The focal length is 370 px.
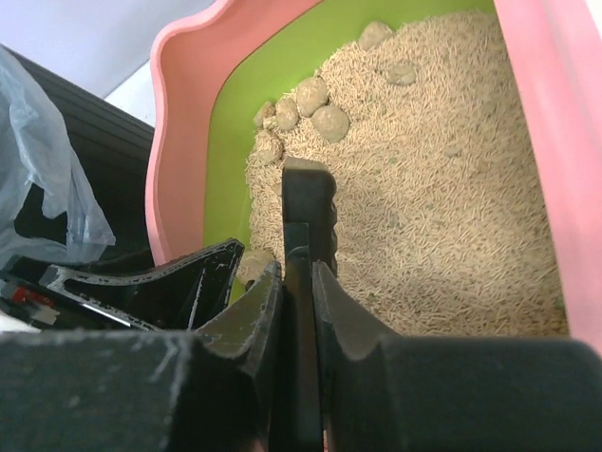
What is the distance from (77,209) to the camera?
0.253 m

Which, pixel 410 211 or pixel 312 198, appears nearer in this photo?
pixel 312 198

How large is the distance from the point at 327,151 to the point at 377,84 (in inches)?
2.76

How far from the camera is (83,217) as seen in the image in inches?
10.00

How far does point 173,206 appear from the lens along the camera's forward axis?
272 millimetres

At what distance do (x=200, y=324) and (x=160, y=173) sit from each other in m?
0.112

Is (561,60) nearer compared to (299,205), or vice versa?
(561,60)

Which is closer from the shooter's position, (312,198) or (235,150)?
(312,198)

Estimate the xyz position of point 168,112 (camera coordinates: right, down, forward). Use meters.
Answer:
(-0.100, -0.086, 0.279)

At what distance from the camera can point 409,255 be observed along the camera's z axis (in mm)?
253

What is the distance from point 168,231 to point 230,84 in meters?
0.161

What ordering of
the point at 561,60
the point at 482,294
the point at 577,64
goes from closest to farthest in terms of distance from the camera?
the point at 561,60 < the point at 577,64 < the point at 482,294

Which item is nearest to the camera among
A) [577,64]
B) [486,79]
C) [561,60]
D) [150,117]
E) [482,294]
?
[561,60]

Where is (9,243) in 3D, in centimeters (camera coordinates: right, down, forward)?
(-18.3, 1.1, 23.0)

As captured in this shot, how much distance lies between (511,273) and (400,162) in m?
0.109

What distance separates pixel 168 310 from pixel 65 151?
0.130 meters

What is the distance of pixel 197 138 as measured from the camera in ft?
1.035

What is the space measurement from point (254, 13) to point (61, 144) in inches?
6.62

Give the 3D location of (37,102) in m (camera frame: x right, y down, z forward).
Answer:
(-0.166, -0.078, 0.232)

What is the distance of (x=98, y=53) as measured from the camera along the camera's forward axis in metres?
0.648

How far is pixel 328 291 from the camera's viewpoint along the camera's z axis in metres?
0.110

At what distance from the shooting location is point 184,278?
0.220 m

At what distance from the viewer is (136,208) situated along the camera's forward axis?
0.309 metres
